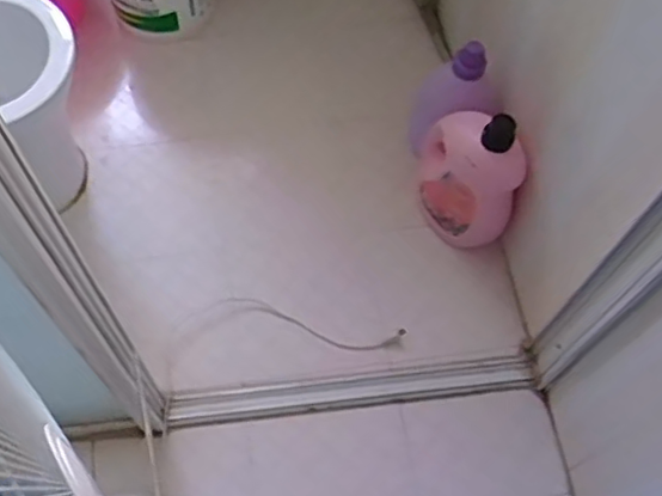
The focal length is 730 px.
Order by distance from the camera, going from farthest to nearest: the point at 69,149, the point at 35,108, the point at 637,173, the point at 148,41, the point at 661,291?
1. the point at 148,41
2. the point at 69,149
3. the point at 35,108
4. the point at 637,173
5. the point at 661,291

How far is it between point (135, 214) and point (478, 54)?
30.23 inches

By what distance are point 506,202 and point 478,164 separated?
0.350 ft

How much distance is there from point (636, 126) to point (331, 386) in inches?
28.45

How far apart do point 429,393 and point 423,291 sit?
8.64 inches

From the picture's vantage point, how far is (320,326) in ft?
4.898

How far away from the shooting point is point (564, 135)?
1.324 m

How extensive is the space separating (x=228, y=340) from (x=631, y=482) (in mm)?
776

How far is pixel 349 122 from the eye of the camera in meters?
1.900

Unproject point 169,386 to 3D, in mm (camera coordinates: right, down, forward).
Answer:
(-327, 280, 1448)

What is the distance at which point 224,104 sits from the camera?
1.951 m

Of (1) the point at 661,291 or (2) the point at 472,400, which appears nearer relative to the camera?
(1) the point at 661,291

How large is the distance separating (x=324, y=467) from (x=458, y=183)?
60.7 centimetres

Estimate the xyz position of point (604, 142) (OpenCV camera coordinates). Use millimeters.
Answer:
(463, -178, 1263)

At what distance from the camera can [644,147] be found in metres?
1.228

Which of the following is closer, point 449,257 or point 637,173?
point 637,173

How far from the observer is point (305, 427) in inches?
54.41

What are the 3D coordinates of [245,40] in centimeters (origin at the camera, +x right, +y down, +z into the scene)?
(-23.3, -56.4, 199.3)

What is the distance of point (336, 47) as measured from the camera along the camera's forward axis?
76.05 inches

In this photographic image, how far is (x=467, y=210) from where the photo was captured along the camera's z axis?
1.481 metres

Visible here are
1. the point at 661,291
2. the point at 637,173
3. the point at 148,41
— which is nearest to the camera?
the point at 661,291

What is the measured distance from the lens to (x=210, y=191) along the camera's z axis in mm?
1571
